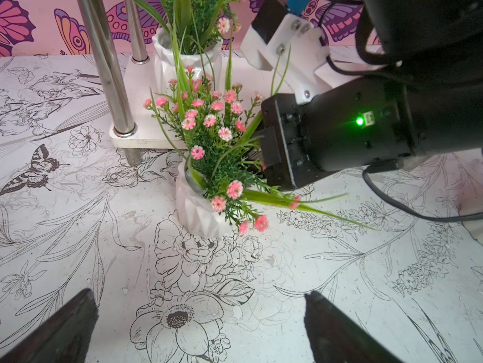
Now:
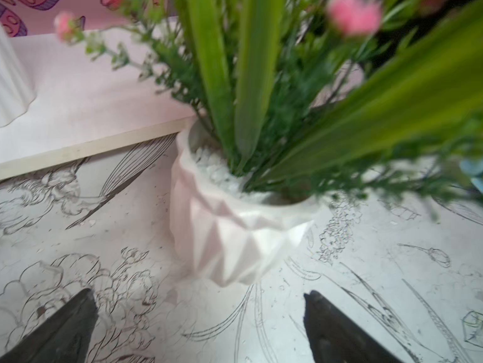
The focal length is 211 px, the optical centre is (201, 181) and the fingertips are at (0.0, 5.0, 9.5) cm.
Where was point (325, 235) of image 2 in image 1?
[404, 273]
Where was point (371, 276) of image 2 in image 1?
[440, 321]
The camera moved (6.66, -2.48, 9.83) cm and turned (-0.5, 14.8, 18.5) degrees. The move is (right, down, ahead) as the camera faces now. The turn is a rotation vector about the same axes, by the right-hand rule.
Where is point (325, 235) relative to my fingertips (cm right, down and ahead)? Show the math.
Match in image 1: (404, 273)
Lens distortion: small, but non-square pixels can throw off triangulation
Depth by eye ≈ 22.8 cm
Right of the camera ≈ 13.5 cm
Down from the camera ≈ 5.4 cm
From the fingertips = (right, down, depth) - fingertips = (13.5, 5.4, 22.8) - (0.0, 5.0, 9.5) = (13.5, 0.4, 13.3) cm
Would closing now pinch that exact spot? no
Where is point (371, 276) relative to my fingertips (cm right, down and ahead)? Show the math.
Match in image 1: (440, 321)
Lens distortion: small, but non-square pixels can throw off triangulation
Depth by eye ≈ 21.0 cm
Right of the camera ≈ 17.0 cm
Down from the camera ≈ 8.8 cm
From the fingertips = (right, down, depth) - fingertips = (17.0, 8.8, 21.0) - (0.0, 5.0, 9.5) = (17.0, 3.8, 11.5) cm
Would closing now pinch that exact spot? no
